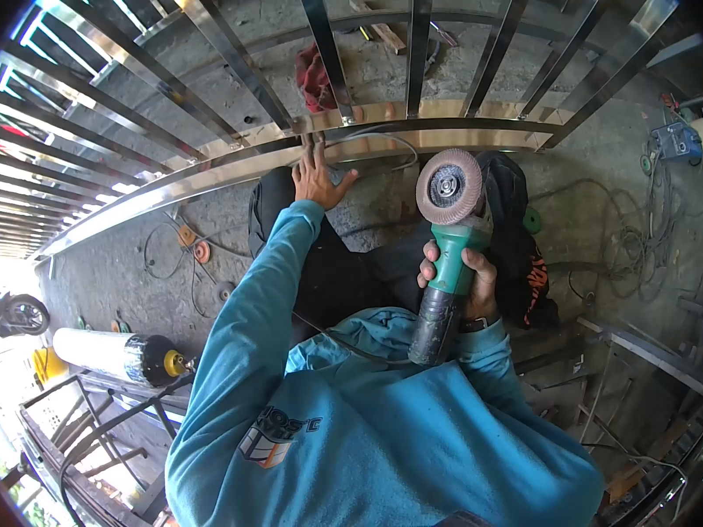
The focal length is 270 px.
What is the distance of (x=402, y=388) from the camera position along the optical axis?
32.3cm

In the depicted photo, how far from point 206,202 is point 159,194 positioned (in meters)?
1.099

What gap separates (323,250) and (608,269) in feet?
3.271

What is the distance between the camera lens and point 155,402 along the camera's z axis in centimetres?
65.9

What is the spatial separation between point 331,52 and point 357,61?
0.363 ft

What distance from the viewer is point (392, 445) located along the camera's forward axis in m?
0.225

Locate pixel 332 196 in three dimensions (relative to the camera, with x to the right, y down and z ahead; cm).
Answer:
(-3.8, -13.3, 52.3)

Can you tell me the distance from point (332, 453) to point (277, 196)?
1.621 feet

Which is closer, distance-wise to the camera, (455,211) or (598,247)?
(455,211)

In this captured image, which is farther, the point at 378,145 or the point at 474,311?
the point at 378,145

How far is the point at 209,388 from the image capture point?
0.829 feet

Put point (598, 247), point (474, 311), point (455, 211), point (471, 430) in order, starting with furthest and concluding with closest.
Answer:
point (598, 247), point (474, 311), point (455, 211), point (471, 430)

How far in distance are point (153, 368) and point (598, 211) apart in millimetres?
1754

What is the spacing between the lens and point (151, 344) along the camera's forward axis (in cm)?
78.3

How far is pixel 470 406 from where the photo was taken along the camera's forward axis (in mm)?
263

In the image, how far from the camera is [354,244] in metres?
0.777

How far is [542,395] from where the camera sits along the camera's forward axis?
0.752m

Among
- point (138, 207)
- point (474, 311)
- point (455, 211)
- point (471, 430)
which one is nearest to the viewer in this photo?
point (471, 430)

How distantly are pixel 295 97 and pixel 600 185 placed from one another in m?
1.127

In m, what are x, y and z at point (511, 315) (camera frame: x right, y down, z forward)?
(0.455, 0.148, 0.667)

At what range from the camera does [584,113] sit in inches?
14.90

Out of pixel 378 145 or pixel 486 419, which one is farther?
pixel 378 145

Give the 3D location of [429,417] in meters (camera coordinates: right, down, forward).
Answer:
(0.086, 0.172, 0.258)
